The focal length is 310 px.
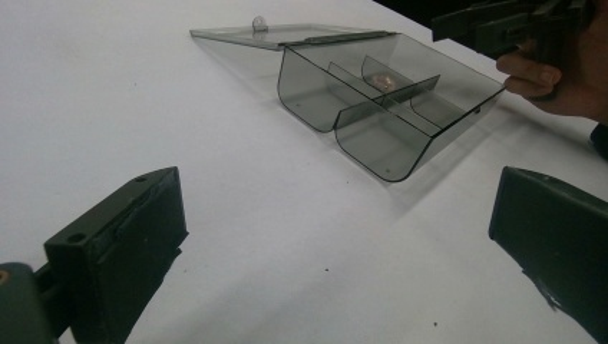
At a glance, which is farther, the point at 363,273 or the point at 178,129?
the point at 178,129

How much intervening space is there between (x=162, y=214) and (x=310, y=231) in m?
0.10

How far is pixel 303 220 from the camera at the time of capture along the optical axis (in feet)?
0.55

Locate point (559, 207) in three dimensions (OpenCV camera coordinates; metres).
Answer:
(0.051, 0.007, 0.061)

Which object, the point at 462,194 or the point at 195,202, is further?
the point at 462,194

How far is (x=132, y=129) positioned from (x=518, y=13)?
34.1 cm

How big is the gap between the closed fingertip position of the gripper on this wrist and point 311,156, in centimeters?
9.9

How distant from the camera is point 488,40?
280 millimetres

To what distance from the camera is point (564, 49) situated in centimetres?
29.9

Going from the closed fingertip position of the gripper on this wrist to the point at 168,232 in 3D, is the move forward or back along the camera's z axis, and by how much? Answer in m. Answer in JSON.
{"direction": "back", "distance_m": 0.031}

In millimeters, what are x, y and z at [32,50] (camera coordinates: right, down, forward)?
(-191, -85, 217)

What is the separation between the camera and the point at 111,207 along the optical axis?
6.6cm

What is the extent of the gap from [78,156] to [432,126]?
269mm

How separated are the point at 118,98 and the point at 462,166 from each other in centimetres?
25.8

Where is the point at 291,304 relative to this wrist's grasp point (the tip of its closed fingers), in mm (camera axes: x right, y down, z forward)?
(-15, 54, 19)

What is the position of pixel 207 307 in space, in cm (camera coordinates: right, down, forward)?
(-3.8, 5.3, 12.1)

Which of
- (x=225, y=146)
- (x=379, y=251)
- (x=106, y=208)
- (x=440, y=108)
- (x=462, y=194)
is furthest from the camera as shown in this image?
(x=440, y=108)

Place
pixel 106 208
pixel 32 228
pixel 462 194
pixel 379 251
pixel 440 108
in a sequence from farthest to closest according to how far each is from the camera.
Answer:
pixel 440 108
pixel 462 194
pixel 379 251
pixel 32 228
pixel 106 208

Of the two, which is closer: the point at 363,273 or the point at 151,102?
the point at 363,273

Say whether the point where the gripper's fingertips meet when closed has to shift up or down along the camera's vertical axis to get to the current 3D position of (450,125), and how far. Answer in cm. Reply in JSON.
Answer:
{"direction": "up", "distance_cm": 3.1}

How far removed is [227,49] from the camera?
30.1 centimetres

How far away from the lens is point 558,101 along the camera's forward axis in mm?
332

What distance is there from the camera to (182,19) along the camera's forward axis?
0.33m

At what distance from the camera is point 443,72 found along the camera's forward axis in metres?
0.32

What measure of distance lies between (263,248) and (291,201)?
0.119 ft

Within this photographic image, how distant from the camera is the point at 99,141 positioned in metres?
0.17

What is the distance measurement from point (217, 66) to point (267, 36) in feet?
0.35
